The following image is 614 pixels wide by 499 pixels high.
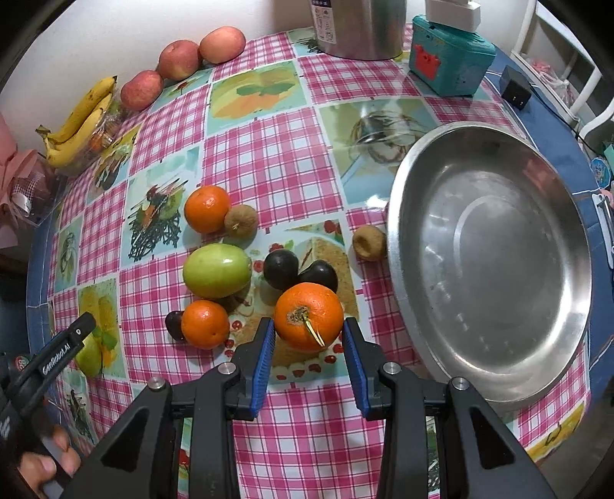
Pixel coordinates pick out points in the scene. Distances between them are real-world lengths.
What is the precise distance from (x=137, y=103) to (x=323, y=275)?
1.344 feet

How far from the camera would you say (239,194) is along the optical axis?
19.4 cm

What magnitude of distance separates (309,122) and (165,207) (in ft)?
0.550

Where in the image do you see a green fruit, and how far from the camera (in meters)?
[217,271], 0.147 meters

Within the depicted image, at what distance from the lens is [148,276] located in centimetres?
19.5

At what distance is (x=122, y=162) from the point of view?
240 millimetres

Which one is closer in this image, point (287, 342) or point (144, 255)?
point (287, 342)

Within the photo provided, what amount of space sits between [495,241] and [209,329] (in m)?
0.234

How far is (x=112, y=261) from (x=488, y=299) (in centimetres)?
38.2

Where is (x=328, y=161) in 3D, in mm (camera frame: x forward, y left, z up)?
(186, -19, 87)

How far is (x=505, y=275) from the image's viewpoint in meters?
0.144

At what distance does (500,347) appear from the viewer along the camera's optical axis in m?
0.133

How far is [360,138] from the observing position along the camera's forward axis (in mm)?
186

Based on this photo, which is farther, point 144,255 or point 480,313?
point 144,255

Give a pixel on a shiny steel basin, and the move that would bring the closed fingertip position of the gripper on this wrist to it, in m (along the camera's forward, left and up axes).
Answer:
(495,261), offset (0.019, -0.155, 0.039)

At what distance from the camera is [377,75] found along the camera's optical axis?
20.0cm

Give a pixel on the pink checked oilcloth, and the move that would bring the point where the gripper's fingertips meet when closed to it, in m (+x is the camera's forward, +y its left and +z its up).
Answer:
[269,161], offset (0.065, 0.034, 0.128)

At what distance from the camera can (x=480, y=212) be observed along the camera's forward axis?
0.157 meters

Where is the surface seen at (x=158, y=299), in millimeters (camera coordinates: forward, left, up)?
(188, 139, -34)

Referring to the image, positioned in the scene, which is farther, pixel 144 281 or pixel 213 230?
pixel 144 281
